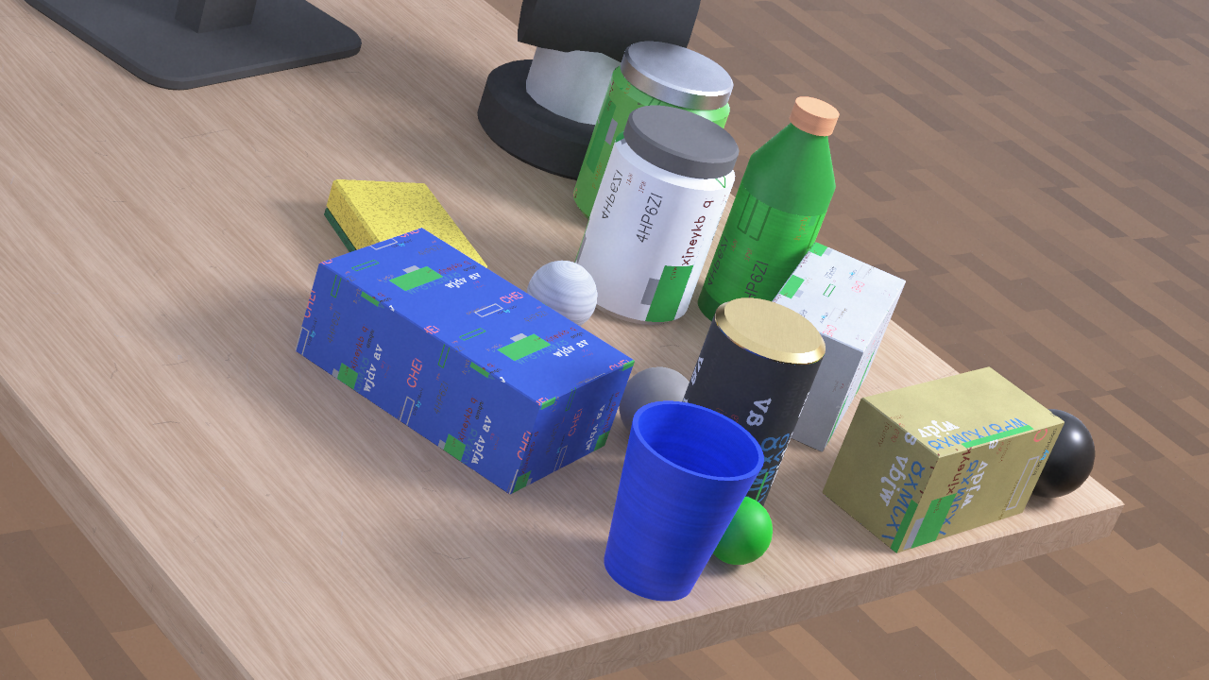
Is the ball near <565, 290> less than 0.9 meters out from the lens?
(A) No (B) Yes
A
I'd like to know the distance between the box near <942, 457> and the cup near <675, 500>.
(A) 0.2 meters (B) 0.1 meters
A
How far away from the viewer does the jar near <657, 213> sit?
(A) 13.4 meters (B) 1.5 meters (C) 3.1 meters (D) 6.5 meters
B
Guess how far the box near <942, 457> is from the lens.
(A) 2.8 meters (B) 5.6 meters (C) 1.4 meters
C
